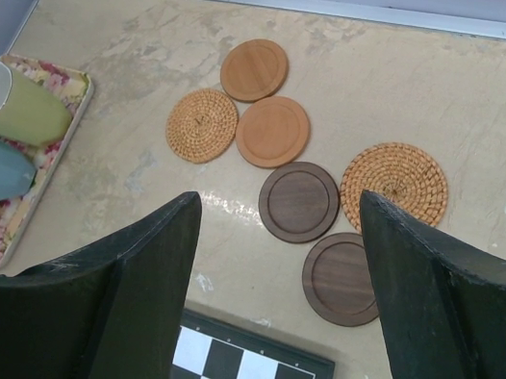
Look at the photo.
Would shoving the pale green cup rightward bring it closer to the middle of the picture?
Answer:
Yes.
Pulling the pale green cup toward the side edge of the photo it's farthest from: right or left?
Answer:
Right.
